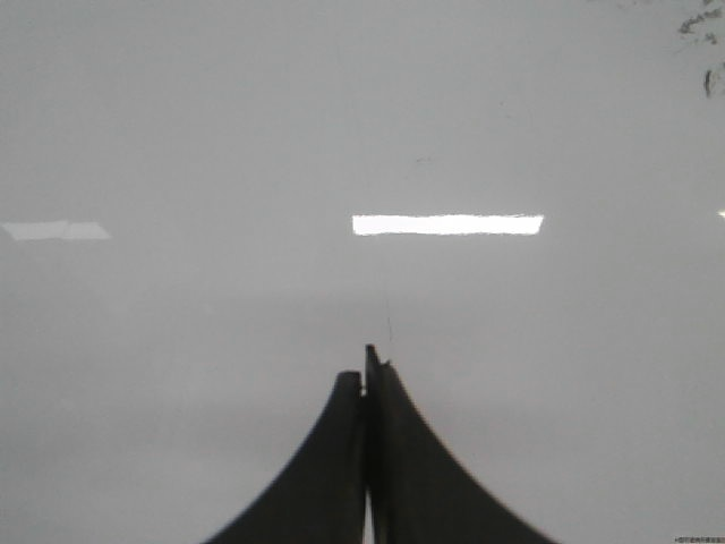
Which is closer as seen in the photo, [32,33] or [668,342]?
[668,342]

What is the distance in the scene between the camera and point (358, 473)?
8.2cm

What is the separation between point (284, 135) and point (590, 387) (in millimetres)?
219

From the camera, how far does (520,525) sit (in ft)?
0.211

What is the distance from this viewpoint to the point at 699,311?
29.8 centimetres

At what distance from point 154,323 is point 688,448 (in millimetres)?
291

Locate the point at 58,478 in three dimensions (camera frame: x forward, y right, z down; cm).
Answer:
(30.2, -16.1, 11.8)

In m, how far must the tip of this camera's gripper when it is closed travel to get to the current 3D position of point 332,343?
0.192

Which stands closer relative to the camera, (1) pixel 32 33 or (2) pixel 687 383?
(2) pixel 687 383

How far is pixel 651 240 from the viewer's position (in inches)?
12.10

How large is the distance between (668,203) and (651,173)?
18 mm

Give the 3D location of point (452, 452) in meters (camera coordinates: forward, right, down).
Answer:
(0.289, 0.048, 0.100)

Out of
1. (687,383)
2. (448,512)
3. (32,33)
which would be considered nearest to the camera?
(448,512)

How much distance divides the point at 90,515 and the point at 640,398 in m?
0.294

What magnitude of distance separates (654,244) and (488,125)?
11.1 centimetres

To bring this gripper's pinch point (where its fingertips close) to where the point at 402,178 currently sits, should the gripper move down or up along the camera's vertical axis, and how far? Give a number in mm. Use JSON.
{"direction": "up", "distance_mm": 78}

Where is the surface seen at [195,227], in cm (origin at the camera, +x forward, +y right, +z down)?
(32.6, -9.5, -1.8)

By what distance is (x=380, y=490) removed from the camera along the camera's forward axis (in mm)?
87

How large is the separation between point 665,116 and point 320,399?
0.246 m

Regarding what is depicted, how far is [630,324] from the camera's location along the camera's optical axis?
11.77 inches

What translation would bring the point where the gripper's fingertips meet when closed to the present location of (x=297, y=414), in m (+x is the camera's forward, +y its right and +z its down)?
(0.182, -0.036, 0.051)

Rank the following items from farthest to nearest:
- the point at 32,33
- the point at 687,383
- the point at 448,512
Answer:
the point at 32,33
the point at 687,383
the point at 448,512

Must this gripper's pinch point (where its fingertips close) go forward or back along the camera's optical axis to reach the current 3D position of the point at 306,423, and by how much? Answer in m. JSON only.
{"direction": "forward", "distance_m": 0.180}

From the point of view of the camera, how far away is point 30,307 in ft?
1.078

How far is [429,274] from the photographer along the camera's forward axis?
0.313 metres

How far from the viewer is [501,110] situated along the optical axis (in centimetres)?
31.8
